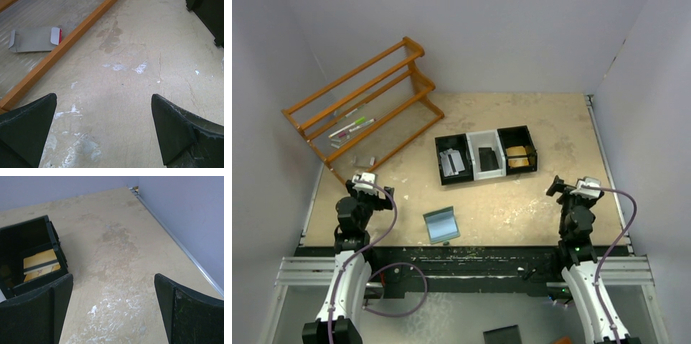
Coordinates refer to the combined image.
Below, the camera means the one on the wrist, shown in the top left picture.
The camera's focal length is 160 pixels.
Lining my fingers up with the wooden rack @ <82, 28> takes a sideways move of 41 millimeters left.
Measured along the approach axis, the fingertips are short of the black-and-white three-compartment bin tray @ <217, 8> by 159 millimeters.
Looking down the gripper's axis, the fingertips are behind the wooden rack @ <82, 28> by 145 millimeters.
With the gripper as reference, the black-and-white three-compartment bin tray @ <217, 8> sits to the right.
